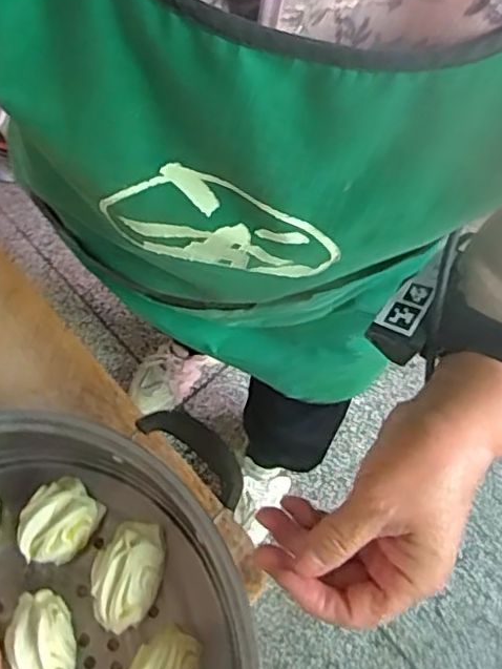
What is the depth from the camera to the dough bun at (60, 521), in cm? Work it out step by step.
Edges: (23, 555), (88, 491)
Physical span across the line of sight ~ 6.5 cm
Apparent span = sqrt((88 - 23)**2 + (555 - 491)**2) = 91 px
Focal length ~ 620 px
Distance from the camera = focal length * physical span / apparent span = 620 * 6.5 / 91 = 44.3 cm
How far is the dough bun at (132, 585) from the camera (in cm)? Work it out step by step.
Edges: (135, 522), (116, 634)
Physical span across the line of sight ~ 7.7 cm
Apparent span = sqrt((135 - 116)**2 + (634 - 522)**2) = 114 px
Distance from the camera = focal length * physical span / apparent span = 620 * 7.7 / 114 = 41.9 cm
